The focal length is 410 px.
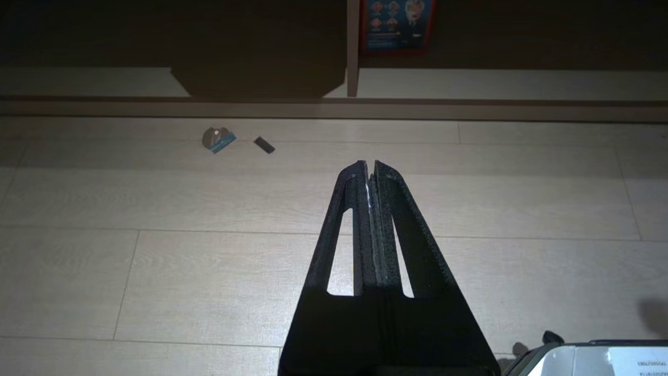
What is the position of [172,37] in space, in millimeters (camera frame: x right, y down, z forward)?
(-336, -316, 848)

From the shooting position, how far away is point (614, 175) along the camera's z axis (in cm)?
77.4

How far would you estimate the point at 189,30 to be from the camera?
0.85m

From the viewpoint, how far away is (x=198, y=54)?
82.9 centimetres

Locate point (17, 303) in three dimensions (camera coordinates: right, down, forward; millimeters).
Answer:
(-552, 202, 699)

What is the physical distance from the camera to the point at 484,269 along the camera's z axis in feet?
2.32

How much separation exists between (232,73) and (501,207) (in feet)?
1.90

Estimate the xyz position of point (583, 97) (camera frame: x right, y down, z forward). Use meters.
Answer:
(0.472, -0.171, 0.762)

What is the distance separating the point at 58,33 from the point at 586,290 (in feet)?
3.77

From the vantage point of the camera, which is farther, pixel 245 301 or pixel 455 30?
pixel 455 30

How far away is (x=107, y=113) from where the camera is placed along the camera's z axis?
0.84 metres

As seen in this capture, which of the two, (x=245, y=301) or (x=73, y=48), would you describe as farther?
(x=73, y=48)

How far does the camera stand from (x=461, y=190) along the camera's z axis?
0.77 m

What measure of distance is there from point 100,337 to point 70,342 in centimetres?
5.1

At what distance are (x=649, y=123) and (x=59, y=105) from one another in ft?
3.92

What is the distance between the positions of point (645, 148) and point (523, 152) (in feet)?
0.80

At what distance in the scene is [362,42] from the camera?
0.78m

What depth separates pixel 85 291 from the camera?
705 millimetres

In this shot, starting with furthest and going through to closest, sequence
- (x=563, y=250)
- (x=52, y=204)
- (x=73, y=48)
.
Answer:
1. (x=73, y=48)
2. (x=52, y=204)
3. (x=563, y=250)

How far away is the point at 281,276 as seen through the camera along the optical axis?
0.71 meters

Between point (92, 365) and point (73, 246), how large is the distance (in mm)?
218

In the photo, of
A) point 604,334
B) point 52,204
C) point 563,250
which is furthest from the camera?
point 52,204

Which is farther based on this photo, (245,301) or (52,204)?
(52,204)
